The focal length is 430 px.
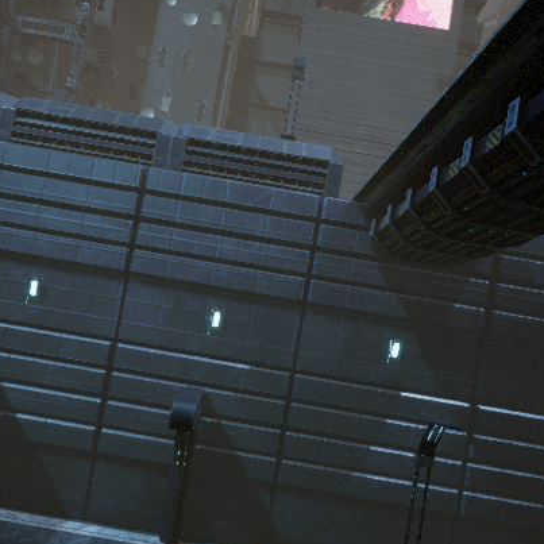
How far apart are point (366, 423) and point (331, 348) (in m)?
2.65

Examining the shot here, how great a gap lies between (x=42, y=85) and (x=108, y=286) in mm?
18299

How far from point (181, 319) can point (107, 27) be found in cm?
2390

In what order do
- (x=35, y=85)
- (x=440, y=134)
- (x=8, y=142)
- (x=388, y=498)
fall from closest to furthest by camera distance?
1. (x=440, y=134)
2. (x=388, y=498)
3. (x=8, y=142)
4. (x=35, y=85)

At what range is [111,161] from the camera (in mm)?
14550

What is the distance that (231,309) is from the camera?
14.3 meters

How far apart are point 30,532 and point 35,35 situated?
89.7ft

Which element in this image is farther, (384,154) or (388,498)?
(384,154)

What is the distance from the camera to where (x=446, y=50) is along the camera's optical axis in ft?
95.9

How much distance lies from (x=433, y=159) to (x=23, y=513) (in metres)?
15.5

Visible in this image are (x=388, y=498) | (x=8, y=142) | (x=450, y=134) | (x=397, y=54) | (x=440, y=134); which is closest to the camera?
(x=450, y=134)

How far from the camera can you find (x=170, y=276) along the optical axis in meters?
14.1

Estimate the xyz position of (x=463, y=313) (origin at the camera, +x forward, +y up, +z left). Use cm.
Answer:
(1493, -150, -623)

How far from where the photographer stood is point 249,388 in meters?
13.7

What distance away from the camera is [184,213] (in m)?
14.5

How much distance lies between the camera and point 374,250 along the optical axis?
15.0 m

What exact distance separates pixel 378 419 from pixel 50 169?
44.8ft

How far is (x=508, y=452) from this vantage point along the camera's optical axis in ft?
47.0

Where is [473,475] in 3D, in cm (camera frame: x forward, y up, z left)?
(1406, -669, -648)

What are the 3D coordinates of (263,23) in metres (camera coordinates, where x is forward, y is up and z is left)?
(32.22, 16.74, 0.81)

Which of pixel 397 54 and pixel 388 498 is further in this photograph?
pixel 397 54

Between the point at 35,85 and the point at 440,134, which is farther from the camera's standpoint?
the point at 35,85

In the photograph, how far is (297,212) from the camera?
14.9 meters
